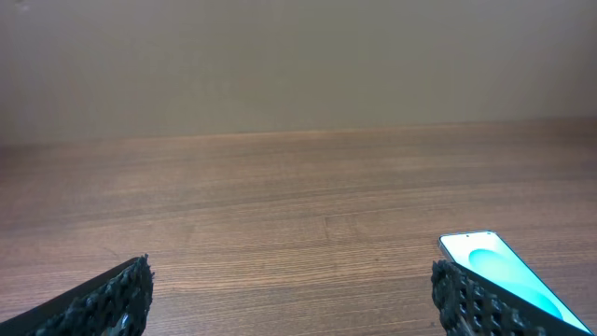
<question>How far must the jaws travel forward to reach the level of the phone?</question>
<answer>18.3 centimetres</answer>
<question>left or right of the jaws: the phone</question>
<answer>right</answer>
